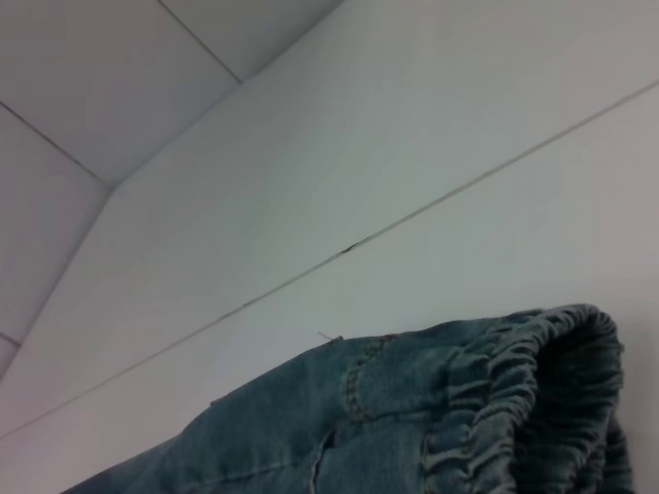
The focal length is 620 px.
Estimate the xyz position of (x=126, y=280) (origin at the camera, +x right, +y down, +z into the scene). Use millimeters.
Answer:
(-271, 41, 812)

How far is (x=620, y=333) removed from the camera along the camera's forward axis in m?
0.264

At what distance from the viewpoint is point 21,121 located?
1081mm

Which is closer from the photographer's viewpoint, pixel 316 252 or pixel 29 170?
pixel 316 252

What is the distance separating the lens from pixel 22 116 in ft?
3.520

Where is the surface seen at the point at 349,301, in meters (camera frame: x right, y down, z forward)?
(0.010, 0.036, 0.421)

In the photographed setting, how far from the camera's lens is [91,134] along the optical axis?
3.577 feet

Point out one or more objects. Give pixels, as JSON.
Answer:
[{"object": "gathered waist", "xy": [515, 413]}]

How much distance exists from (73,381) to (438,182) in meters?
0.502

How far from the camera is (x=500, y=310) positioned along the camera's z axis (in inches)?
12.60

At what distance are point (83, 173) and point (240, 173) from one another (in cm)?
53.3

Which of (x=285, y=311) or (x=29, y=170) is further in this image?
(x=29, y=170)

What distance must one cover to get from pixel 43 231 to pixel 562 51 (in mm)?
907

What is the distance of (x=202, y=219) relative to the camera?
747 millimetres

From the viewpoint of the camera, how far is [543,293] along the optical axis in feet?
1.008

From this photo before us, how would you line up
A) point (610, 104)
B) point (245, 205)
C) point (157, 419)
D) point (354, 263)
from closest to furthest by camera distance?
point (610, 104) → point (354, 263) → point (157, 419) → point (245, 205)

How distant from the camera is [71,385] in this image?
0.706m

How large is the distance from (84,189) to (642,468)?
1.098 m
